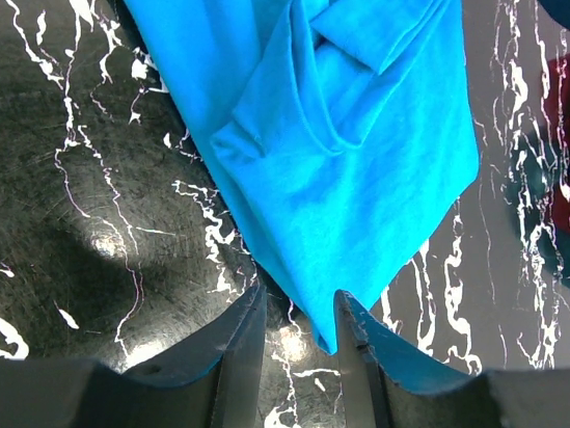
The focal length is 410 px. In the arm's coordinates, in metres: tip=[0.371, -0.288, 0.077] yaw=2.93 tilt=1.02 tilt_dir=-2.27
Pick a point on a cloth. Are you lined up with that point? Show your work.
Cloth: pixel (323, 107)
Going straight down, the gripper lands at: (223, 285)
Error right in the image ≈ 0.028 m
Error up in the image ≈ 0.083 m
Image right, in the arm's axes = (cos(yaw), sin(yaw)) = (cos(2.93), sin(2.93)) = (-0.978, 0.210)
Image up, in the arm's axes = (-sin(yaw), cos(yaw)) = (-0.210, -0.978)
Move = error right × image right + error up × image up = 0.028 × (-0.978, 0.210) + 0.083 × (-0.210, -0.978) = (-0.045, -0.075) m
New position = tip + move = (0.371, -0.288) + (-0.045, -0.075) = (0.326, -0.363) m
Distance to move = √((-0.045)² + (-0.075)²) = 0.087 m
Lined up (within 0.02 m)? 0.087 ≥ 0.02, so no
